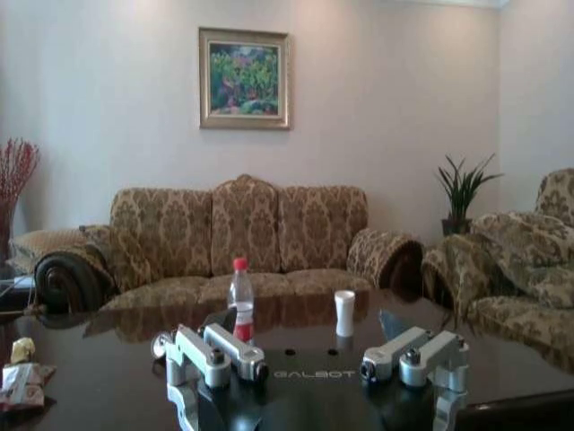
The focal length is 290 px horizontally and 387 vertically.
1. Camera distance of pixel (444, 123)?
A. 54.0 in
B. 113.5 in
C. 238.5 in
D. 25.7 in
B
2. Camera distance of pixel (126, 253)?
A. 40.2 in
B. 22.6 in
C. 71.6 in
C
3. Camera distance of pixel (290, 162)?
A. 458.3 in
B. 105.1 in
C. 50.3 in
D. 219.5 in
B
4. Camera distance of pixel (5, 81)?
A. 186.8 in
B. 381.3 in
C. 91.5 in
C
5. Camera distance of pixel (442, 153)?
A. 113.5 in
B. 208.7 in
A
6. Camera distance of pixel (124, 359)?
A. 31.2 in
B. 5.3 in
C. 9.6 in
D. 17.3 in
A
